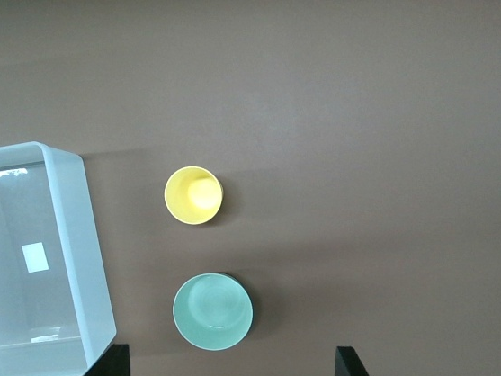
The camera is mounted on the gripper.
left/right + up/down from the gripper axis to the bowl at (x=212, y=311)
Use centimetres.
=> 6.2 centimetres left / 12.2 centimetres down.
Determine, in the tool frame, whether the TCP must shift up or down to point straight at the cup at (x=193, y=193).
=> Up.
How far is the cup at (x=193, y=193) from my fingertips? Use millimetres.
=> 395 millimetres.
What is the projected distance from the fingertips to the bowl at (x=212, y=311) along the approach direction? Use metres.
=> 0.393 metres.
